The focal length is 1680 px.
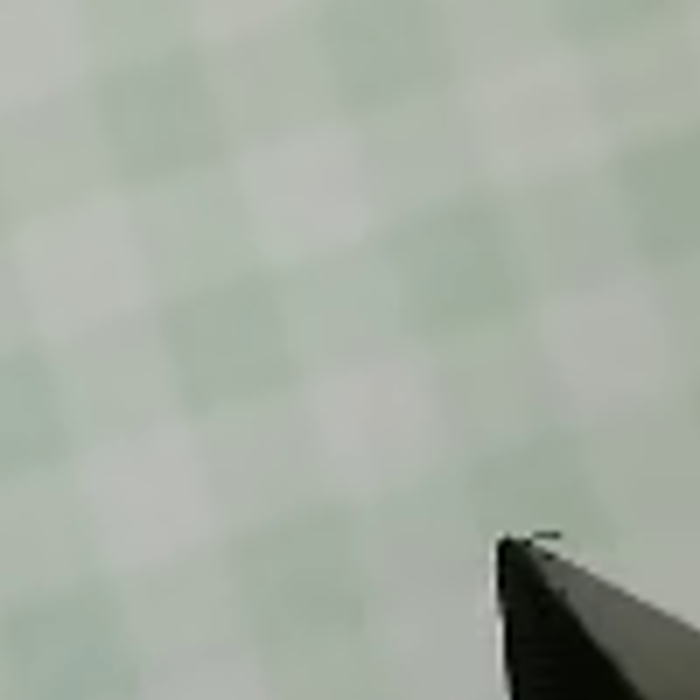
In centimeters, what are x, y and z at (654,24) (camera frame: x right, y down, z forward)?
(10.1, -10.9, 57.2)

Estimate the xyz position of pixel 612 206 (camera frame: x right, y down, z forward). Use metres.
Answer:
(0.086, -0.047, 0.564)

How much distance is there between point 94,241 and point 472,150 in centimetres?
12.9

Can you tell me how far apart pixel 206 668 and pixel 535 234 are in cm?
17.8

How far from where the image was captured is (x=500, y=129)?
0.57 metres

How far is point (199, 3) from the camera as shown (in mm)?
568

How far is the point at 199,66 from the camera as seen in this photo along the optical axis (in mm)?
565

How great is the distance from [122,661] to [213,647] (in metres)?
0.03

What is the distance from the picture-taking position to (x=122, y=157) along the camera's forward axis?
22.06 inches

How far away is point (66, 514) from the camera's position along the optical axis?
21.39 inches

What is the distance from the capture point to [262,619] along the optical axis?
0.54 metres

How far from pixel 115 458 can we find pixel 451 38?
0.590 ft

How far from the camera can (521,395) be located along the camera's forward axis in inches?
21.84

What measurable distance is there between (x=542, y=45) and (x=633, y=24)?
3.1cm

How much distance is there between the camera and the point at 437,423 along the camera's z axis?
552 millimetres

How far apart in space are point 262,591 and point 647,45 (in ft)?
0.73

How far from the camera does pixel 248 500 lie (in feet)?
1.79

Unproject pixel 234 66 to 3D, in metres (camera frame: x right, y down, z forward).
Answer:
(-0.039, -0.096, 0.565)
